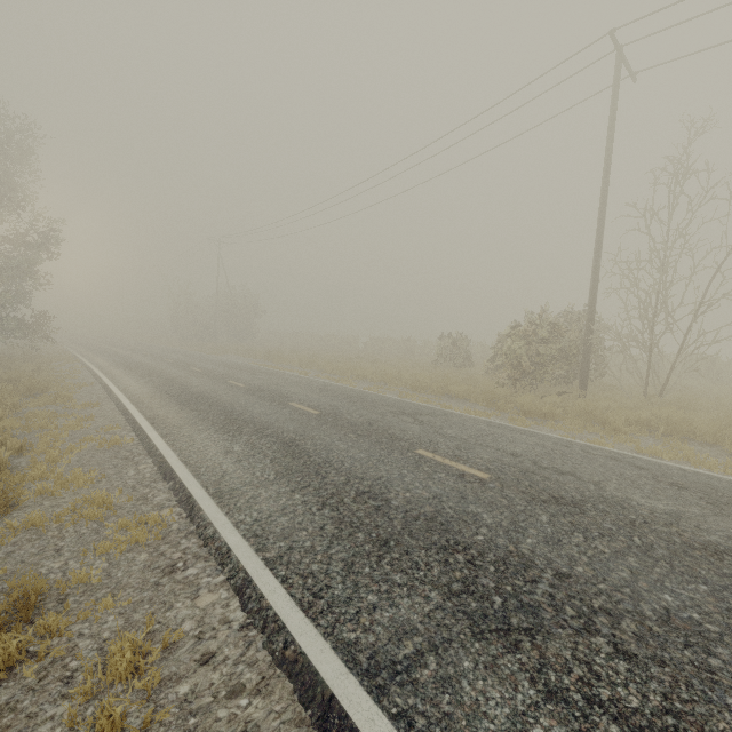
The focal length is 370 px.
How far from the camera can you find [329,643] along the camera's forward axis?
2.84m

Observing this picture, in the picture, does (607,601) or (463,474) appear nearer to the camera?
(607,601)

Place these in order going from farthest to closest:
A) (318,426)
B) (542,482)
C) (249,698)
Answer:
(318,426) → (542,482) → (249,698)

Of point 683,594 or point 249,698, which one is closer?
point 249,698

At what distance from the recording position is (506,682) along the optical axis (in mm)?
2502

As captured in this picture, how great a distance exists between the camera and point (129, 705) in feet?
8.23

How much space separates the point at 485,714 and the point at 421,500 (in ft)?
8.76

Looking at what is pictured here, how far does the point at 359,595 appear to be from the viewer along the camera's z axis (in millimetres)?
3303

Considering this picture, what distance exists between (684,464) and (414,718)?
302 inches

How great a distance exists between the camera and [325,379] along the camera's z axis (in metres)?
17.3

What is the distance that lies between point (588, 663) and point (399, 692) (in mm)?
1380

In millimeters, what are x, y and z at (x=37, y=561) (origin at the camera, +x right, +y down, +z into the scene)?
(-3573, 2119, 3977)

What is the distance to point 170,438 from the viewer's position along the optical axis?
7629 millimetres

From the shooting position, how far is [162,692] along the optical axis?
260cm

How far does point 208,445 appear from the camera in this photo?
7.16 meters

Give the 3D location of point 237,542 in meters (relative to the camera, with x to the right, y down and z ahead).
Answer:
(-1.45, 1.99, 4.11)

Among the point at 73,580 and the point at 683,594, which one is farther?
the point at 73,580

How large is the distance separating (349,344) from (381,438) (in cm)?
2794

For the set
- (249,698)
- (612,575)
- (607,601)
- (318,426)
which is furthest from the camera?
(318,426)

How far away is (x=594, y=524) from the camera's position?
440 centimetres

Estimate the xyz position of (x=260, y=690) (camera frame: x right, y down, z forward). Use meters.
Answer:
(-0.75, 2.30, 2.60)

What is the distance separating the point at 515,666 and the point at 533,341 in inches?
475
